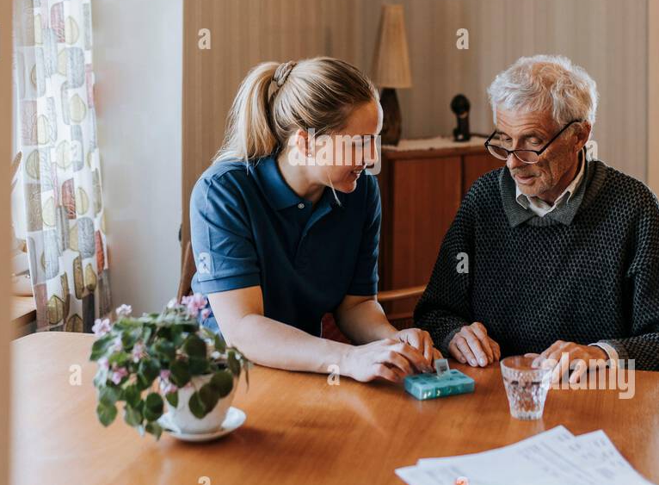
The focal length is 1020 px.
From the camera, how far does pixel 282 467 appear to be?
1347mm

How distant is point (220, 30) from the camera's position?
3.03 m

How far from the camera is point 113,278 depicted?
116 inches

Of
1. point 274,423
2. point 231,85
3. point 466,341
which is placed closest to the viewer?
point 274,423

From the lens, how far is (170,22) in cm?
278

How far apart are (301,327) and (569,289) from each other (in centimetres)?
54

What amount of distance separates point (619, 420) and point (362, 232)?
0.75 m

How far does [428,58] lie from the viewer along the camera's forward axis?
446 cm

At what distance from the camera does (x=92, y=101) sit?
110 inches

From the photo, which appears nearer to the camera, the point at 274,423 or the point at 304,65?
the point at 274,423

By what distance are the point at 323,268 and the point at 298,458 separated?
28.6 inches

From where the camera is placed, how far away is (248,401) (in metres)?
1.62

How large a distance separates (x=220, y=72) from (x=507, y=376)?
1782 millimetres

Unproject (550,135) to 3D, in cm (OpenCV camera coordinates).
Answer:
(44, -21, 204)

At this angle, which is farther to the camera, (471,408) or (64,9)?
(64,9)

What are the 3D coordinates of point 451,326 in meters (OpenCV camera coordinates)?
(0.24, 0.17, 2.04)

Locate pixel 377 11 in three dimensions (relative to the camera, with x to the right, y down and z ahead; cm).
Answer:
(21, -101, 444)

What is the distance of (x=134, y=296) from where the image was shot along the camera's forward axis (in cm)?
294

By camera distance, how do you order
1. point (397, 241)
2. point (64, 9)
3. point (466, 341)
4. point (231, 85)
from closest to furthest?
point (466, 341), point (64, 9), point (231, 85), point (397, 241)

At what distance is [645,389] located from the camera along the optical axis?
1.69 m

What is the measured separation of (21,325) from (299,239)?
2.92 ft

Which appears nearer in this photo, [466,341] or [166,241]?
[466,341]

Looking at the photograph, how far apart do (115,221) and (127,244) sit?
7cm
